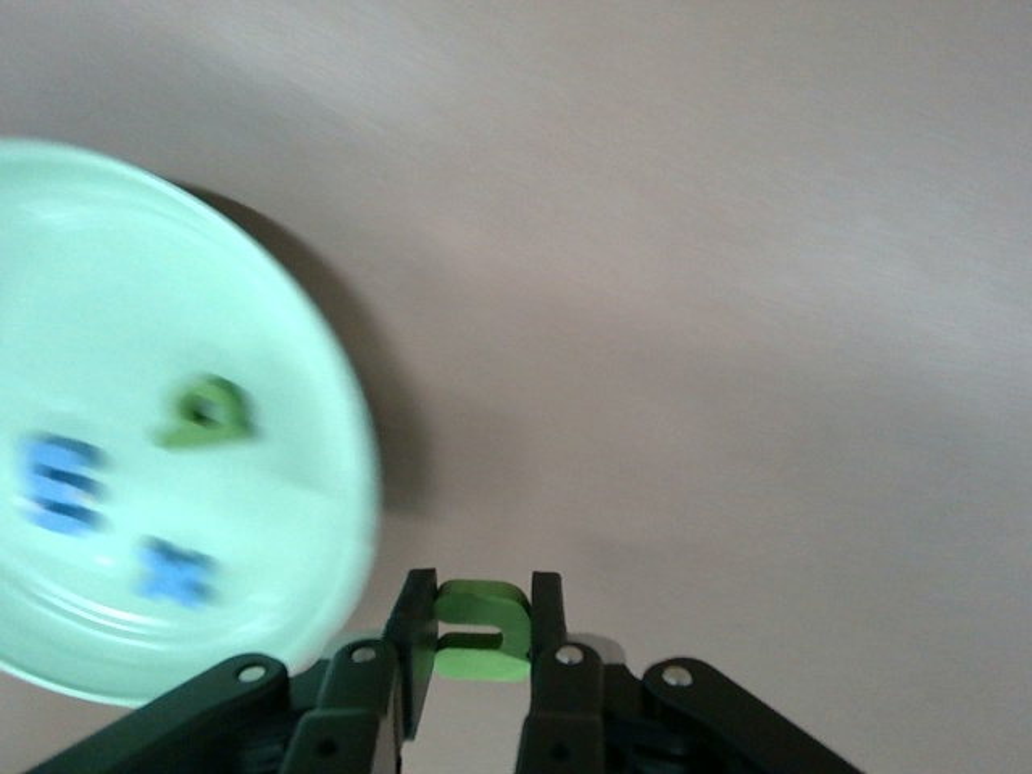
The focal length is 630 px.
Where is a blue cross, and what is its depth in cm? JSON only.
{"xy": [181, 573], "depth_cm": 23.8}
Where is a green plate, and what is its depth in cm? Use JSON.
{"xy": [181, 536], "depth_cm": 23.9}
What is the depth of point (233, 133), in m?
0.201
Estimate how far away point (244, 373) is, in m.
0.218
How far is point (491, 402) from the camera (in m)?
0.218
